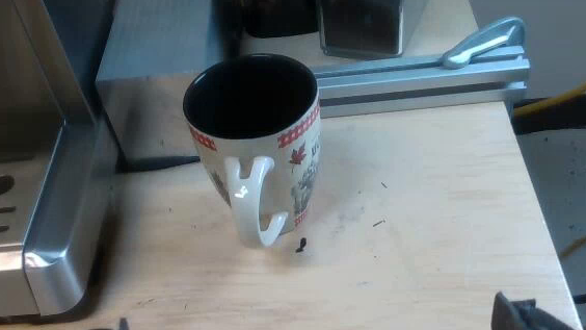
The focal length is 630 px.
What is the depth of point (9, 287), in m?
0.377
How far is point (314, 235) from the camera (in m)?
0.437
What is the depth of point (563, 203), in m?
1.469
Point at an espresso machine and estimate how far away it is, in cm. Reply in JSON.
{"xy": [36, 147], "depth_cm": 43.9}
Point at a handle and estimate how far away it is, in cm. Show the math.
Location: (508, 30)
Edges: (443, 57), (525, 27)
Span in pixels = sqrt((525 - 443)^2 + (57 - 27)^2) = 87 px
True span ≈ 6.7 cm
Depth = focal length * true span / span in pixels = 630 * 6.7 / 87 = 48.5 cm
